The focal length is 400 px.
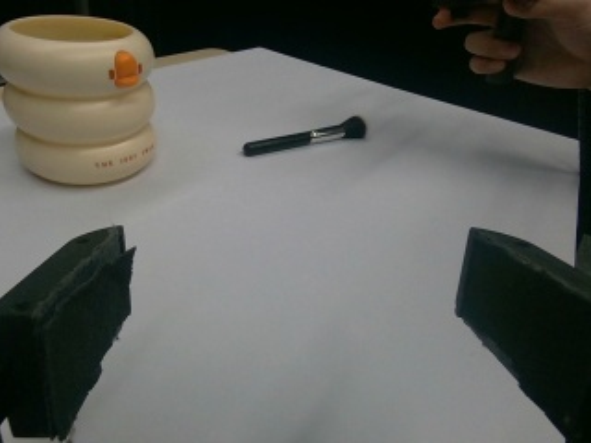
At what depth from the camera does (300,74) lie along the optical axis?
583 millimetres

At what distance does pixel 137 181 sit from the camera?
29.8 centimetres

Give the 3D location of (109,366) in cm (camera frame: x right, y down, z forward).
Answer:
(-8.5, 6.6, 17.5)

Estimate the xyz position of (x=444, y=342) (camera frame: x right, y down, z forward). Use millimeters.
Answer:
(81, 66, 227)

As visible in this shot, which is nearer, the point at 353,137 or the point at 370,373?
the point at 370,373

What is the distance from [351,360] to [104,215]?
0.597 ft

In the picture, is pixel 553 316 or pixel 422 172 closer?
pixel 553 316

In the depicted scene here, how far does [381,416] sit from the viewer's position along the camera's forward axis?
18.4 cm

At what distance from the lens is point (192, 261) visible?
0.792 ft

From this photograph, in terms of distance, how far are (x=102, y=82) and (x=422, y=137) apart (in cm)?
34.6

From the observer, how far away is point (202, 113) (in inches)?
16.63

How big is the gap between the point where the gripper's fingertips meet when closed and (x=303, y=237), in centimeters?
16.7

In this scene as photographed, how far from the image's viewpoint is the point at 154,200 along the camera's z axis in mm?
284

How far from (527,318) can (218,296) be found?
0.166 meters

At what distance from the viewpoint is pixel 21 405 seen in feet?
0.195

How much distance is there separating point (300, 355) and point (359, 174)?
8.18 inches

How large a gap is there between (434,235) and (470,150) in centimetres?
19.2

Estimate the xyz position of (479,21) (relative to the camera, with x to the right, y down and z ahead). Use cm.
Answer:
(17.0, -18.6, 38.7)

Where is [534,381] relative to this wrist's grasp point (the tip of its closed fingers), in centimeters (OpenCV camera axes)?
(4.8, 2.4, -3.1)

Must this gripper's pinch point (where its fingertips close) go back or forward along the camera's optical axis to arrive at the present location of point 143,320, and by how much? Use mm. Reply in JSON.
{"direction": "forward", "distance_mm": 85}

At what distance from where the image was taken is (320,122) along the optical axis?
45.2 cm

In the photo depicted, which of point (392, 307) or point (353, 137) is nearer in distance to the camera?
point (392, 307)

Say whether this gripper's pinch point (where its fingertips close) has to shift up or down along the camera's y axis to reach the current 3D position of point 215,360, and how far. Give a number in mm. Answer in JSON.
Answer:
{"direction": "down", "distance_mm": 59}

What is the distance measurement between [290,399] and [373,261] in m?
0.120

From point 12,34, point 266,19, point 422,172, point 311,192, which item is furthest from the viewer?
point 266,19

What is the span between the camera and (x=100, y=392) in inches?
6.50

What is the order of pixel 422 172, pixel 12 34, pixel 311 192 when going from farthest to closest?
pixel 422 172
pixel 311 192
pixel 12 34
